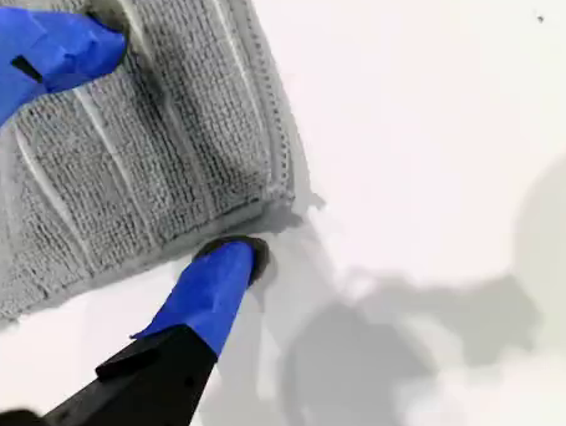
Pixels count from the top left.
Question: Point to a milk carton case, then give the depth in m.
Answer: Not in frame.

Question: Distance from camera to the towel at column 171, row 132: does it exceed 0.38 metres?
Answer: No.

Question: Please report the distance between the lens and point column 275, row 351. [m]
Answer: 0.160

